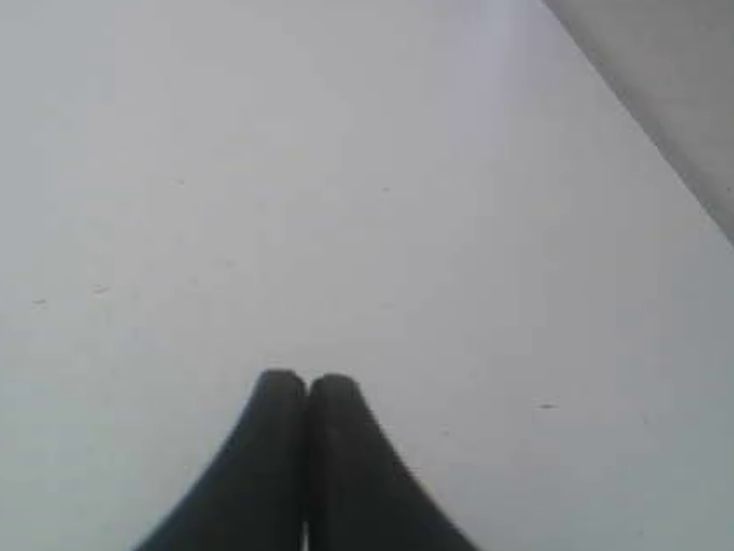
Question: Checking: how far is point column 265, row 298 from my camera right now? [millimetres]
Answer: Approximately 368 millimetres.

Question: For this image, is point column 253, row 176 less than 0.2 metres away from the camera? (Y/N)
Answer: N.

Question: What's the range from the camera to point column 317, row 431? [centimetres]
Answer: It's about 9.6 centimetres away.

